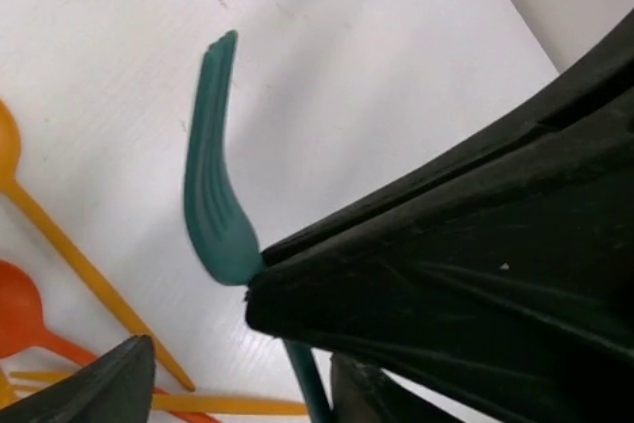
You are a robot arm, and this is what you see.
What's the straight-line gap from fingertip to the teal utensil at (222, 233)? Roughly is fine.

Around 5 cm to the teal utensil at (222, 233).

